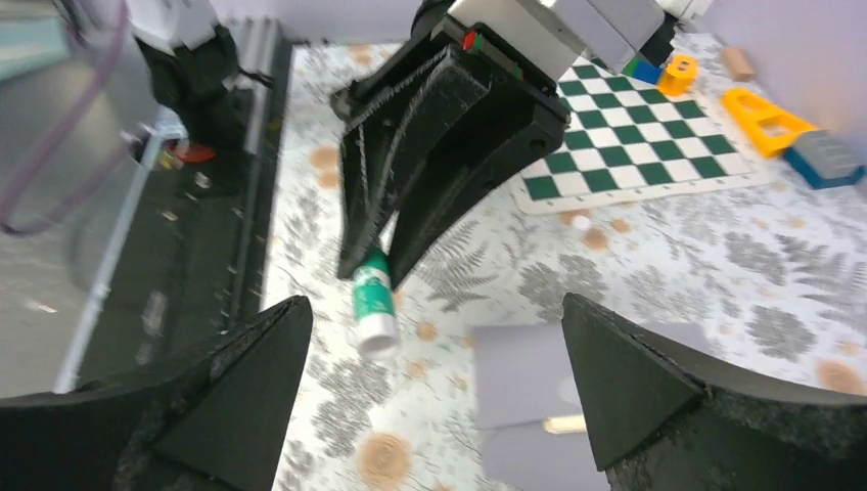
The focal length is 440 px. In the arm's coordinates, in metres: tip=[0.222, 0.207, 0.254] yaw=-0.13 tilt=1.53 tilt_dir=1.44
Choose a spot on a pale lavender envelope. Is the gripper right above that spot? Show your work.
Pale lavender envelope: at (537, 460)
Spot straight below the gripper: (436, 467)
Gap right in the picture ≈ 0.080 m
Gap up in the picture ≈ 0.005 m
Picture right, in the arm's axes = (cos(yaw), sin(yaw)) = (cos(-0.13), sin(-0.13)) = (0.992, -0.130)
Picture up, in the arm's axes = (-sin(yaw), cos(yaw)) = (0.130, 0.992)
Move = gap right × picture right + gap up × picture up = 0.080 × (0.992, -0.130) + 0.005 × (0.130, 0.992) = (0.080, -0.005) m
New position = tip + move = (0.222, 0.207) + (0.080, -0.005) = (0.302, 0.202) m
Distance to move = √(0.080² + (-0.005)²) = 0.080 m
Lined up (within 0.02 m)? 0.080 ≥ 0.02, so no
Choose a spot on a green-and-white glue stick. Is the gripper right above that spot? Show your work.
Green-and-white glue stick: at (377, 332)
Spot straight below the gripper: (436, 467)
Gap right in the picture ≈ -0.026 m
Gap up in the picture ≈ 0.011 m
Picture right, in the arm's axes = (cos(yaw), sin(yaw)) = (cos(-0.13), sin(-0.13)) = (0.992, -0.130)
Picture up, in the arm's axes = (-sin(yaw), cos(yaw)) = (0.130, 0.992)
Move = gap right × picture right + gap up × picture up = -0.026 × (0.992, -0.130) + 0.011 × (0.130, 0.992) = (-0.024, 0.014) m
New position = tip + move = (0.222, 0.207) + (-0.024, 0.014) = (0.198, 0.221) m
Distance to move = √((-0.024)² + 0.014²) = 0.028 m
Lined up (within 0.02 m)? 0.028 ≥ 0.02, so no
